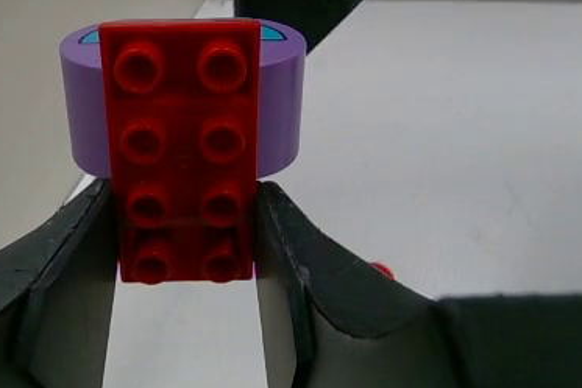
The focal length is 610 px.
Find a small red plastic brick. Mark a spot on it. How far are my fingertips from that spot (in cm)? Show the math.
Where the fingertips would meet: at (183, 193), depth ≈ 14.9 cm
Small red plastic brick: at (180, 78), depth ≈ 12.3 cm
Ahead = object depth - fingertip depth = 12.3 - 14.9 = -2.6 cm
Right of the fingertips ≈ 0.0 cm
Down from the fingertips ≈ -2.6 cm
Distance = √(ahead² + right² + down²) = √((-2.6)² + 0.0² + (-2.6)²) = 3.7 cm
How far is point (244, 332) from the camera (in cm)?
54.1
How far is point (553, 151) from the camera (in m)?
0.59
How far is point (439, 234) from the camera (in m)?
0.56
